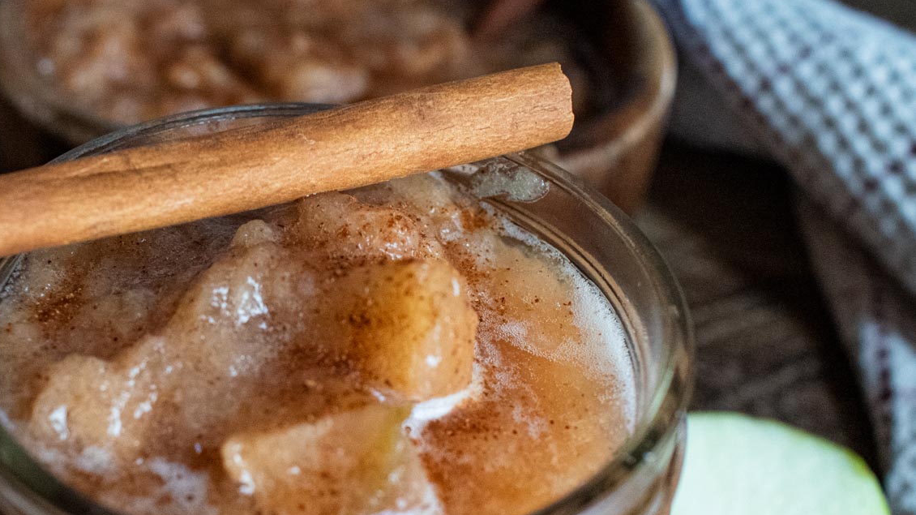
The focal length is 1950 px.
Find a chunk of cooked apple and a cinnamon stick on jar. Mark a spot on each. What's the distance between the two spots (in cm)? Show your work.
Chunk of cooked apple: at (328, 469), depth ≈ 19.7 cm
Cinnamon stick on jar: at (225, 167), depth ≈ 21.7 cm
Difference in the image plane ≈ 3.5 cm
Depth difference = 21.7 - 19.7 = 2.0 cm
Straight-line distance = √(difference in the image plane² + depth difference²) = √(3.5² + 2.0²) = 4.0 cm
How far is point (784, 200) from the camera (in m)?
0.39
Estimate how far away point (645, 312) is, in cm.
22.0
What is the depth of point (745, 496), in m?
0.29
